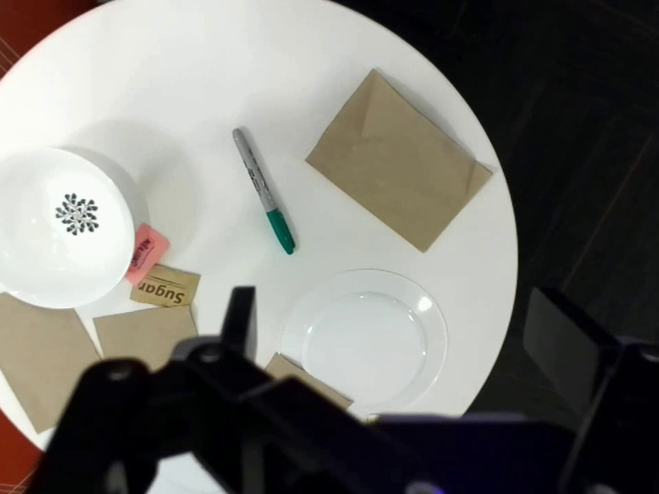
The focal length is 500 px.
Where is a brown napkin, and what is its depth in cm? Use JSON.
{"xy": [397, 161], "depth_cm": 50.2}
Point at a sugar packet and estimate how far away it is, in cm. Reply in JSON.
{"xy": [167, 287], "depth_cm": 53.0}
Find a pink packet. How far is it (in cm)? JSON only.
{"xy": [148, 253], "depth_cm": 52.0}
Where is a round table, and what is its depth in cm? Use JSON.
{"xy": [182, 75], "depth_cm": 47.5}
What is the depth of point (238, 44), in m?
0.468
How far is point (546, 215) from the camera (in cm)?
134.0
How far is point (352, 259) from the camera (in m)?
0.536
